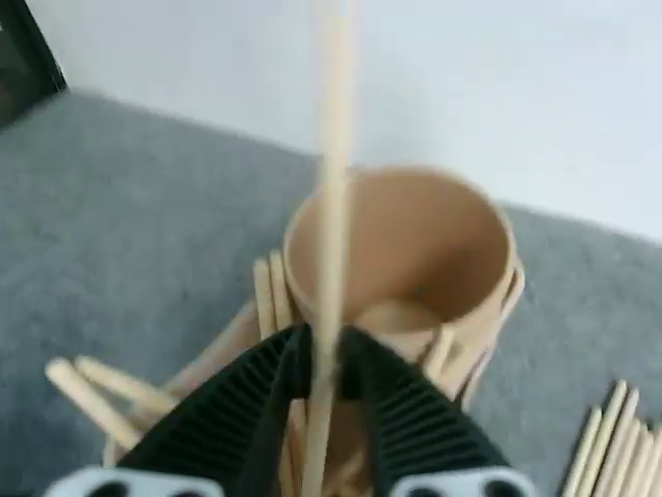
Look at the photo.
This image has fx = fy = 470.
Q1. Distance of the spot at pixel x=600, y=359 relative to the spot at pixel x=262, y=440? In cm, please. Use a full sentence.
A1. The distance from the spot at pixel x=262, y=440 to the spot at pixel x=600, y=359 is 29.0 centimetres.

Q2. What distance separates the spot at pixel x=136, y=378 from the camera? In cm, please. Use a full sentence.
A2. The camera is separated from the spot at pixel x=136, y=378 by 32.2 centimetres.

Q3. Looking at this photo, what's the depth of the spot at pixel x=262, y=440? In cm, please. Use a full sentence.
A3. The depth of the spot at pixel x=262, y=440 is 9.0 centimetres.

Q4. Tell me how far into the scene the spot at pixel x=32, y=376 sits, measured from the camera. In cm, please. Use a full sentence.
A4. The spot at pixel x=32, y=376 sits 32.8 centimetres from the camera.

Q5. Length of the straight line joining the spot at pixel x=375, y=76 and the spot at pixel x=136, y=378? In cm, please. Use a full sentence.
A5. As the crow flies, the spot at pixel x=375, y=76 to the spot at pixel x=136, y=378 is 29.4 centimetres.

